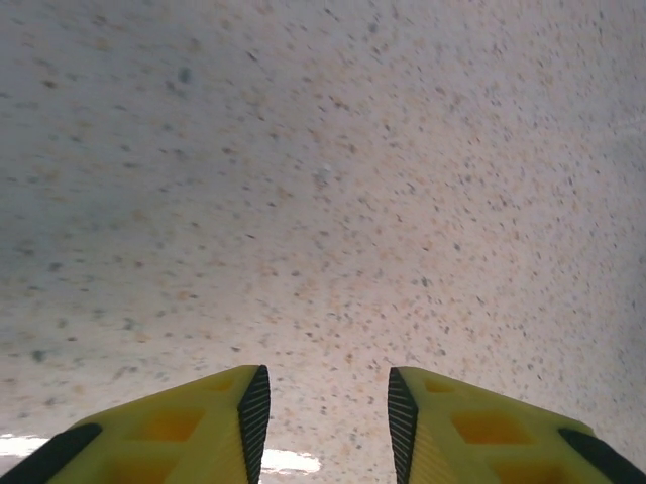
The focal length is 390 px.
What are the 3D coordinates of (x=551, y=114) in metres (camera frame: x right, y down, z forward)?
(0.133, -0.074, 0.226)

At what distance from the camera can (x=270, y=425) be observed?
160 millimetres

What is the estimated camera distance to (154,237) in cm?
13.8

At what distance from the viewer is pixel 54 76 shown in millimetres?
123

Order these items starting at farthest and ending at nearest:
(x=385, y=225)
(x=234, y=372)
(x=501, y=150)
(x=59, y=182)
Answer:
(x=501, y=150) > (x=385, y=225) > (x=59, y=182) > (x=234, y=372)

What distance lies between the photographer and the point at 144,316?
13.8 cm

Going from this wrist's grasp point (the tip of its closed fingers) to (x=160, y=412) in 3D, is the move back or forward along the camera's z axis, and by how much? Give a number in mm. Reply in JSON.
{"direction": "back", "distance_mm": 23}

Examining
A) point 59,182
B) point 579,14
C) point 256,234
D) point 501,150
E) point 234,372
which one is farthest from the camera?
point 579,14

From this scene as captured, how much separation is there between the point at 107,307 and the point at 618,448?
338 millimetres

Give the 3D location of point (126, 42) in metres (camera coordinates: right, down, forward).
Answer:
(-0.066, -0.067, 0.131)

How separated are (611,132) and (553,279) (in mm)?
107

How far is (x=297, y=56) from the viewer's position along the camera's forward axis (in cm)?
15.7

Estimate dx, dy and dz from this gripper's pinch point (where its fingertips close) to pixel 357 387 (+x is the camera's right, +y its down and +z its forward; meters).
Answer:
(0.014, 0.032, 0.084)

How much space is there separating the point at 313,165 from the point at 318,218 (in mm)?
22

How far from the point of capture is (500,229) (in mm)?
212

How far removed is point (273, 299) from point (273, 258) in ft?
0.055

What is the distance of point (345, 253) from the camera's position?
0.562 feet

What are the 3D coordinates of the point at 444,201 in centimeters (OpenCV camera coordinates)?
(6.0, -2.0, 19.4)

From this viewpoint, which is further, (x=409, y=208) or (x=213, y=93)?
(x=409, y=208)

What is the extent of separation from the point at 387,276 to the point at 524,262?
9.4 cm

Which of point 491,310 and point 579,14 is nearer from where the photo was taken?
point 491,310

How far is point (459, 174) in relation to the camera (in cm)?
19.7

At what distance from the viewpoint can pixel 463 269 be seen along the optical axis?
20.2 centimetres

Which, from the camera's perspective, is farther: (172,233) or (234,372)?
(172,233)

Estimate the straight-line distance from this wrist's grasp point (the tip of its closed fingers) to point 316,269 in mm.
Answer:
76

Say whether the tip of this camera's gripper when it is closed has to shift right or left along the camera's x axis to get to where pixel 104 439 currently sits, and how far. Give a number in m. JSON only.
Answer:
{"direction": "left", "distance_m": 0.035}
